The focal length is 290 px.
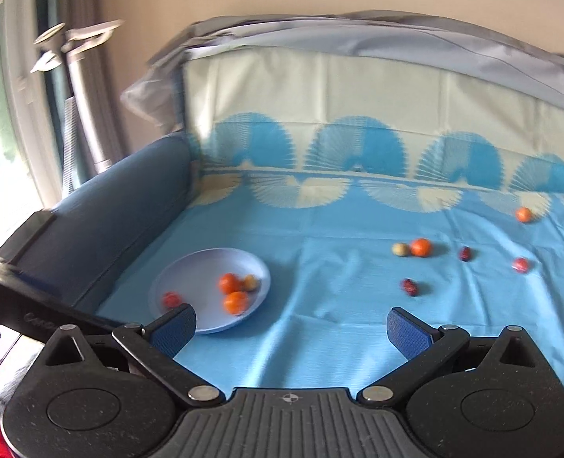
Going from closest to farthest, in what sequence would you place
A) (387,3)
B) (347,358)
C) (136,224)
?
(347,358) < (136,224) < (387,3)

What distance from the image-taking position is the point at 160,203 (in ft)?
2.163

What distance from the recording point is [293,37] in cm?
62.9

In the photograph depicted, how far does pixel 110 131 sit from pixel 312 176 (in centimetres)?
83.0

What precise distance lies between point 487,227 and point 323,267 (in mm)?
380

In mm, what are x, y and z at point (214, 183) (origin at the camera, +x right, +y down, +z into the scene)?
(-190, -130, 809)

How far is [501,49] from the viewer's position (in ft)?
1.664

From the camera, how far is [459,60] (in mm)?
554

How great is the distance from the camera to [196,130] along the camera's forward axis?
795 mm

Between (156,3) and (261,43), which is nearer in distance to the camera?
(261,43)

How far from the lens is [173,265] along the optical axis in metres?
0.500

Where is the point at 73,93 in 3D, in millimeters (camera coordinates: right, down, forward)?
(-676, -443, 697)

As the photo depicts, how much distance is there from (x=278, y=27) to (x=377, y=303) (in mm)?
711

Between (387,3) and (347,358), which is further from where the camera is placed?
(387,3)

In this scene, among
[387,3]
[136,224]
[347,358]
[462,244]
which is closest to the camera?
[347,358]

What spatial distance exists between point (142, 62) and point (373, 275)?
108.8 cm

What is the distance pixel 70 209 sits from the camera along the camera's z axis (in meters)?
0.456

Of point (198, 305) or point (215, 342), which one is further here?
point (198, 305)

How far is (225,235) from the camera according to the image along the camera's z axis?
0.615 meters

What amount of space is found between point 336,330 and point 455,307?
190 mm

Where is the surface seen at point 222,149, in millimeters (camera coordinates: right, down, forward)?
(-165, -222, 789)

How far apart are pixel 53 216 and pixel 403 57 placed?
0.843m

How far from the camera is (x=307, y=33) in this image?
0.617 metres
